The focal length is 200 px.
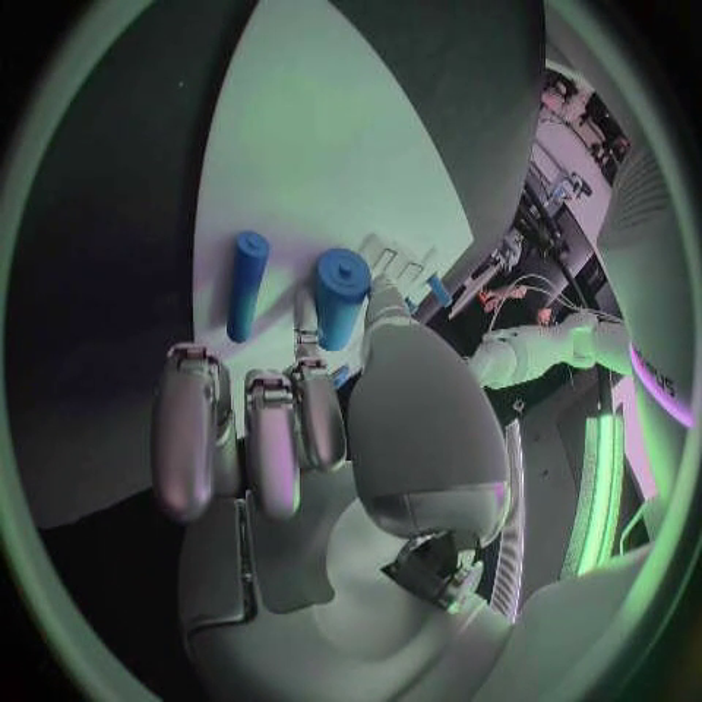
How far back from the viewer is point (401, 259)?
0.148m

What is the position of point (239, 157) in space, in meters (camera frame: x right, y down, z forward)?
(-0.038, -0.055, 0.051)

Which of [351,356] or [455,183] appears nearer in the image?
[455,183]

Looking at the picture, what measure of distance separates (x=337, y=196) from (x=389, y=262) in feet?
0.218

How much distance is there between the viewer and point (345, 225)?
111mm

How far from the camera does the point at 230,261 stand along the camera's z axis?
8.0cm

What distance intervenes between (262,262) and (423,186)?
4.84 inches

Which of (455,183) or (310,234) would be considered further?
(455,183)

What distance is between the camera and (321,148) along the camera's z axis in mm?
66

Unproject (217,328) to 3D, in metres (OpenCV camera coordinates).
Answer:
(-0.077, -0.011, 0.103)

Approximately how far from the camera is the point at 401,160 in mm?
92

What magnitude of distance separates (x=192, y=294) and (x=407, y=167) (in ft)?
0.443

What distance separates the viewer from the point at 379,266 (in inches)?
5.60

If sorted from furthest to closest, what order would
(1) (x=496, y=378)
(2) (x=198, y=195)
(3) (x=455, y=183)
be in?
(1) (x=496, y=378), (3) (x=455, y=183), (2) (x=198, y=195)

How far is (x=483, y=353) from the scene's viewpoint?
36.6cm

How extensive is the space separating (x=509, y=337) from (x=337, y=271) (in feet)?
1.504

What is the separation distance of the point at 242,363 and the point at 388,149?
0.158m

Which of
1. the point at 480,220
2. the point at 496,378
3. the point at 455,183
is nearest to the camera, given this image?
the point at 455,183

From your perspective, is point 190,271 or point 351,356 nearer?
point 190,271

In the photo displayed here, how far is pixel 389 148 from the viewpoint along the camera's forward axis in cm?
8.2

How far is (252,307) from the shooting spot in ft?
0.287

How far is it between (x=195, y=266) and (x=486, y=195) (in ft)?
1.027

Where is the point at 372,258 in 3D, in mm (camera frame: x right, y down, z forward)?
(19, -54, 137)
